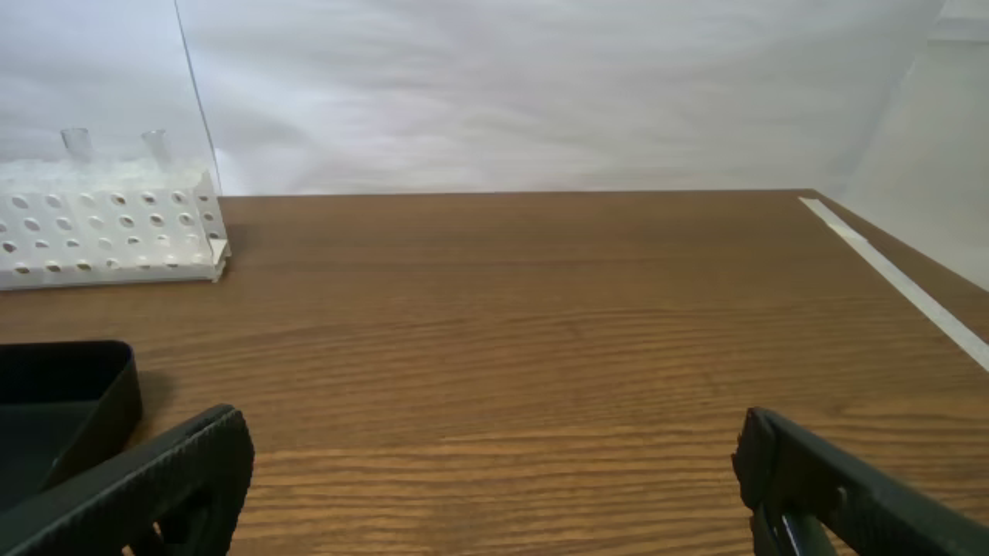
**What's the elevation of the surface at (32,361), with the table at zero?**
Its height is 3.6 centimetres.

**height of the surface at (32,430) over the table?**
It's 0.0 centimetres up.

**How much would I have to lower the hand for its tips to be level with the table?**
The drop is 17.3 centimetres.

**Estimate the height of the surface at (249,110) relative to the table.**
It's 10.0 centimetres up.

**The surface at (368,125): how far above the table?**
Its height is 8.4 centimetres.

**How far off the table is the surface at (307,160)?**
Its height is 4.3 centimetres.

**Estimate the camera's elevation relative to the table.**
It's 25.3 centimetres up.

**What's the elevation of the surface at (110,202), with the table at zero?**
It's 7.9 centimetres up.

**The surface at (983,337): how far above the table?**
Its height is 0.0 centimetres.

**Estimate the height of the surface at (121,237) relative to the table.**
It's 4.8 centimetres up.

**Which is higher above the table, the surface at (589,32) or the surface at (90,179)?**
The surface at (589,32) is higher.

